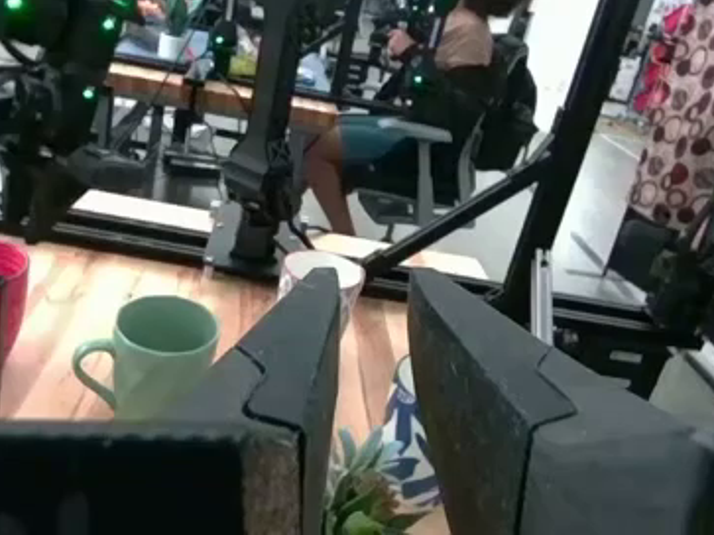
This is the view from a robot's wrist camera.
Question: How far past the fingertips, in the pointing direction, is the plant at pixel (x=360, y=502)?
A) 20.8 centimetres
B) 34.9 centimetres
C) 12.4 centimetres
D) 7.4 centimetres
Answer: A) 20.8 centimetres

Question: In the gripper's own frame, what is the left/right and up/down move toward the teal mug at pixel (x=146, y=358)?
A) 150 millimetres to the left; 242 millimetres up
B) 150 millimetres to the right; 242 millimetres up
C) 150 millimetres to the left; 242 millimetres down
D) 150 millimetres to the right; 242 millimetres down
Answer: C) 150 millimetres to the left; 242 millimetres down

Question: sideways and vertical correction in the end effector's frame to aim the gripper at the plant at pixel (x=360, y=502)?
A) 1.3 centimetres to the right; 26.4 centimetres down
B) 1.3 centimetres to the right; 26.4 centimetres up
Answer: A) 1.3 centimetres to the right; 26.4 centimetres down

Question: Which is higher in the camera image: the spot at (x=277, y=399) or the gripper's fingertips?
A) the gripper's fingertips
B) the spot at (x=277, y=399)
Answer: A) the gripper's fingertips

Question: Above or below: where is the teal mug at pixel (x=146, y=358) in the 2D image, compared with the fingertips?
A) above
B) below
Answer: B) below

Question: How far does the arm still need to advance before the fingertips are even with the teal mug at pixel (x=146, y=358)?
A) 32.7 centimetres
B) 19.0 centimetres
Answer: A) 32.7 centimetres

